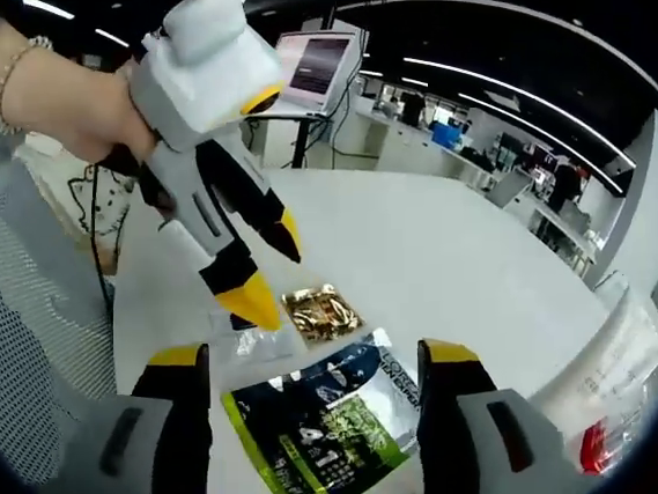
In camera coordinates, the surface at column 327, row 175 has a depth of 56.8 cm.
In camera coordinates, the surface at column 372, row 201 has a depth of 50.2 cm.
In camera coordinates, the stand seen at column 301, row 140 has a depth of 74.6 cm.
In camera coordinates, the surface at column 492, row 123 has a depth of 392.7 cm.
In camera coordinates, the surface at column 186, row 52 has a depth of 6.6 cm.
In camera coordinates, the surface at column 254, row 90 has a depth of 9.4 cm.
